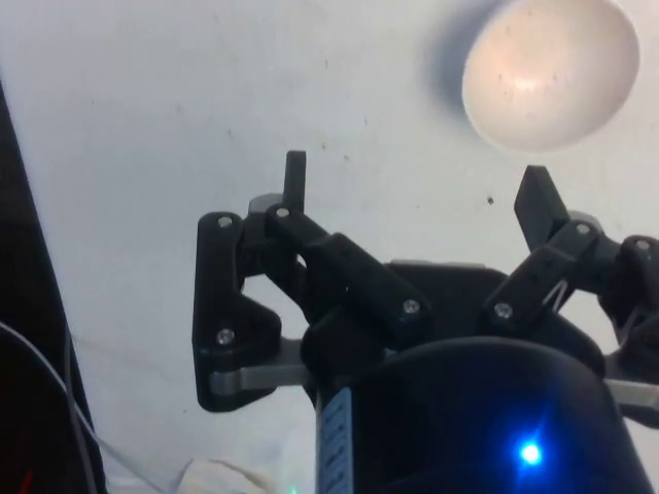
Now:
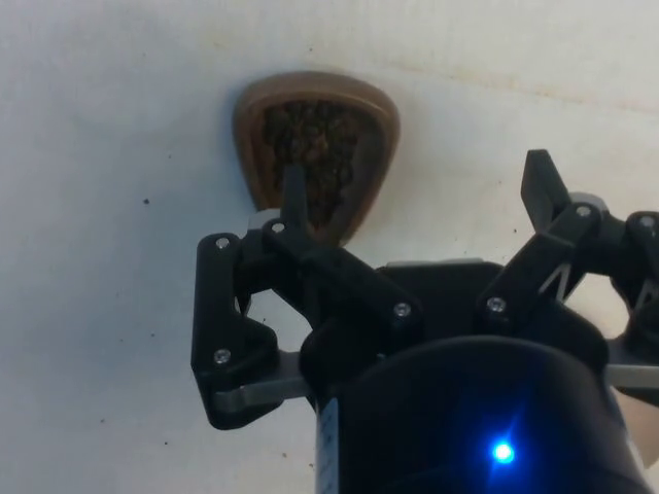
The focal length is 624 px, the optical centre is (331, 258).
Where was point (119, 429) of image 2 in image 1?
[193, 118]
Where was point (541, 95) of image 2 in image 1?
out of view
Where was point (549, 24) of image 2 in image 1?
out of view
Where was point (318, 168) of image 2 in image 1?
out of view
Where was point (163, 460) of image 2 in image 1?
[227, 150]
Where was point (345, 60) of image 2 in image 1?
out of view
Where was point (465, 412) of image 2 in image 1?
on the gripper
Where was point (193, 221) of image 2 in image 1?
out of view
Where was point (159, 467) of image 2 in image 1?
[224, 158]
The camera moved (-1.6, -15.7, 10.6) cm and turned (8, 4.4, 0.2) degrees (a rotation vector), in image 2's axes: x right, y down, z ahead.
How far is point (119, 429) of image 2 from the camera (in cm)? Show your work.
Match in image 1: (193, 118)
Lens distortion: small
Corrected for the turn = (193, 118) rotated by (-8, -4.4, -0.2) degrees = (145, 206)
Shift in y = 206 − 429 = -223 px
Pixels from centre = 206 − 258 = -52 px
Depth = (focal length × move down − pixels from centre × move ahead) / shift = (624 × (-15.7) − (-52) × 10.6) / (-223) = (-9796.8 − (-551.2)) / (-223) = -9245.6 / (-223) = 41.5 cm
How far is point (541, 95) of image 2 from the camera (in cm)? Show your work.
Match in image 1: out of view, so can't triangulate
Estimated depth ≈ 29.9 cm
